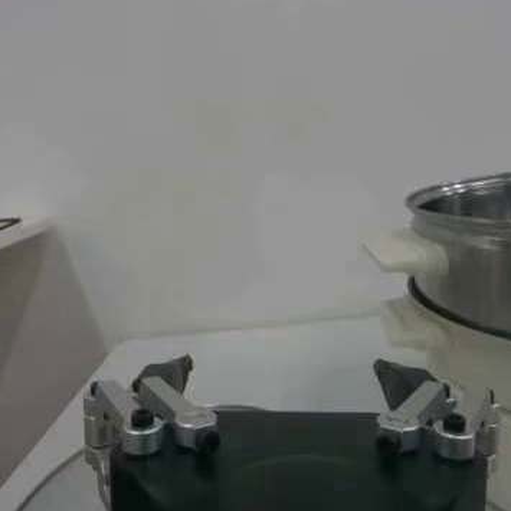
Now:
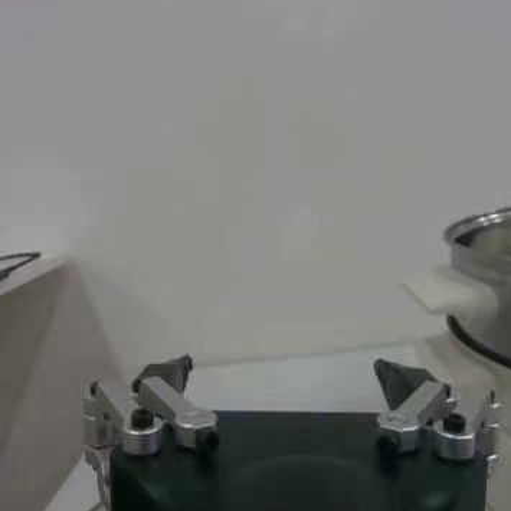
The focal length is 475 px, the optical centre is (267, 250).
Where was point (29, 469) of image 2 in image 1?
[13, 433]
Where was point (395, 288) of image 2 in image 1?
[373, 259]
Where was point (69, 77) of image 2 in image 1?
[50, 40]
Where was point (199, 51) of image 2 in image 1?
[181, 16]
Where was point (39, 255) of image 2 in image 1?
[20, 221]
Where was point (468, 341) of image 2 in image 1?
[424, 301]
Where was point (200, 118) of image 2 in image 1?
[182, 86]
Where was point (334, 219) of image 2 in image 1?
[314, 190]
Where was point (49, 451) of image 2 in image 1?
[32, 415]
